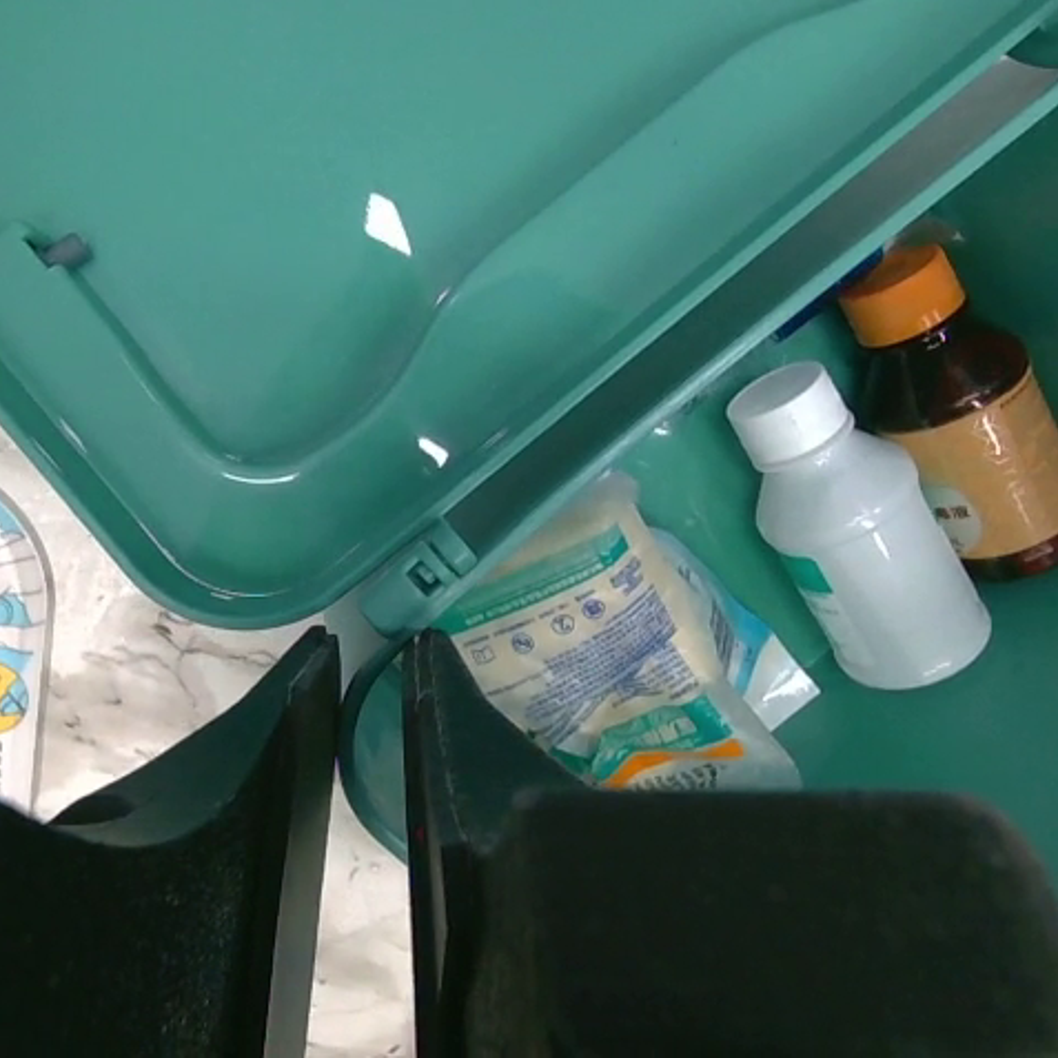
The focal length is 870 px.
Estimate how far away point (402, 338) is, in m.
0.173
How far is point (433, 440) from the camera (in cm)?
15.7
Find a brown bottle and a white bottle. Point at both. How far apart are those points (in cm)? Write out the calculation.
Brown bottle: pixel (950, 393), depth ≈ 23.8 cm
White bottle: pixel (881, 580), depth ≈ 24.0 cm
Difference in the image plane ≈ 5.5 cm
Depth difference = 24.0 - 23.8 = 0.2 cm
Distance = √(difference in the image plane² + depth difference²) = √(5.5² + 0.2²) = 5.5 cm
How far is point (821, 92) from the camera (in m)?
0.150
